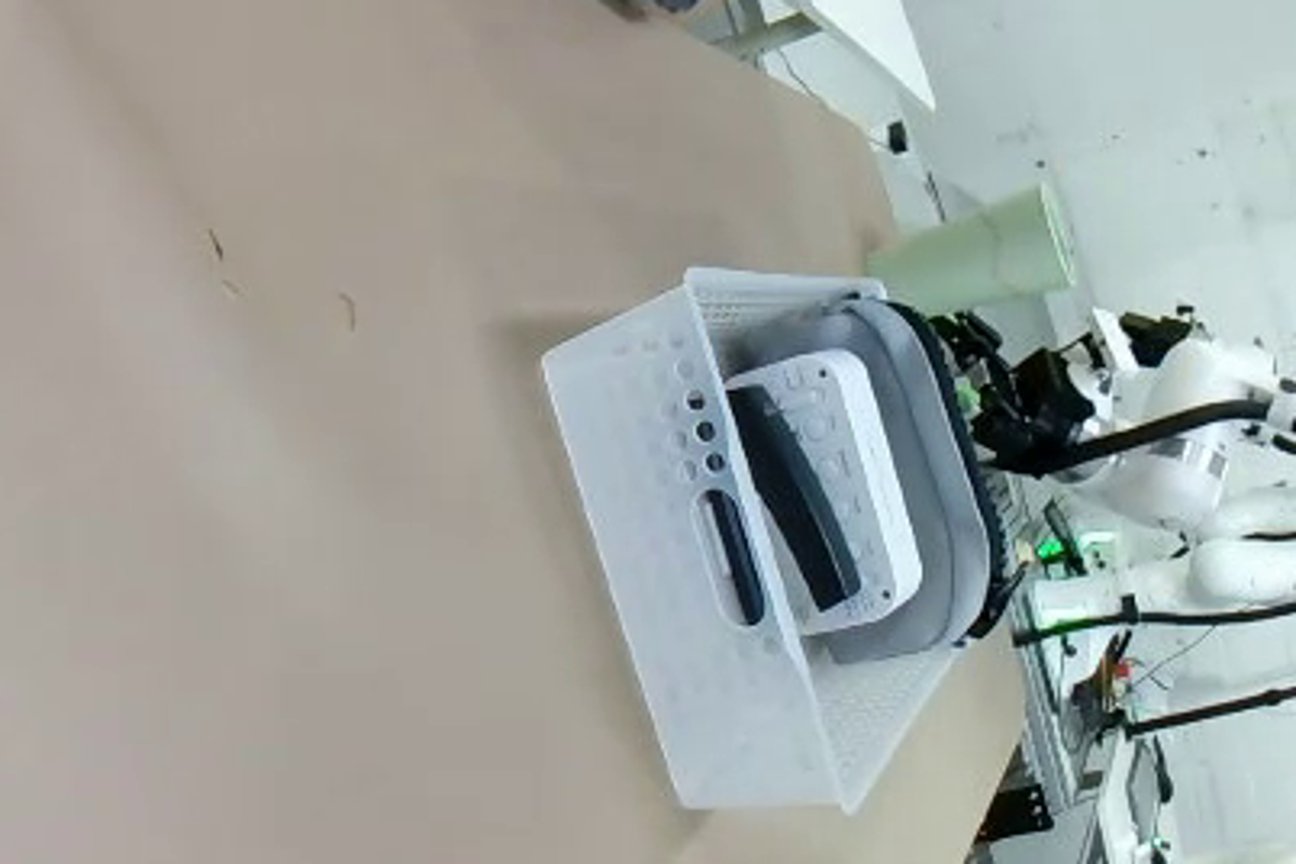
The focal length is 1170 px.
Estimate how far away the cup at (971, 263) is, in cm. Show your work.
Real size ≈ 7.3 cm
Edges: (956, 219), (985, 305)
Size in pixels = √((985 - 956)² + (305 - 219)²) = 91 px
Distance = focal length · real size / size in pixels = 1170 · 7.3 / 91 = 93.9 cm
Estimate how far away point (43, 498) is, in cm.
24.1
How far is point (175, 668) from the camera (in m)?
0.268
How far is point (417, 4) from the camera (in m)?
0.424
